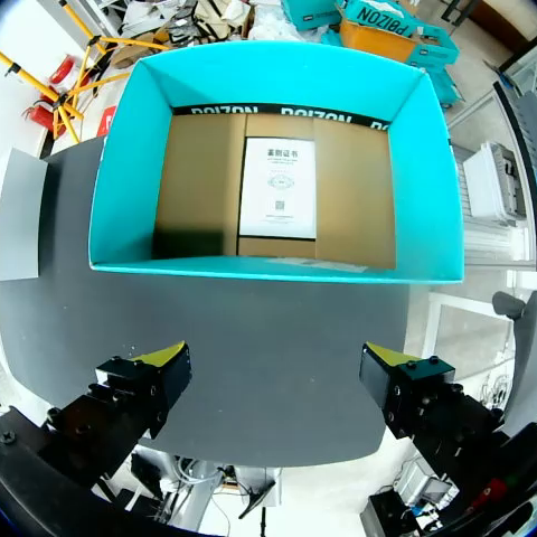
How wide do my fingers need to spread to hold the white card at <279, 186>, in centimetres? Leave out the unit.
11.2
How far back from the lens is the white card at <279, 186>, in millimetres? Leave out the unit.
350
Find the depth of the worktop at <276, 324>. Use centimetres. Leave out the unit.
35.0
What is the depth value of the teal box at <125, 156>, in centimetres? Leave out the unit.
23.2
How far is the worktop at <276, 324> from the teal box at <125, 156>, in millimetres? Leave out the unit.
321
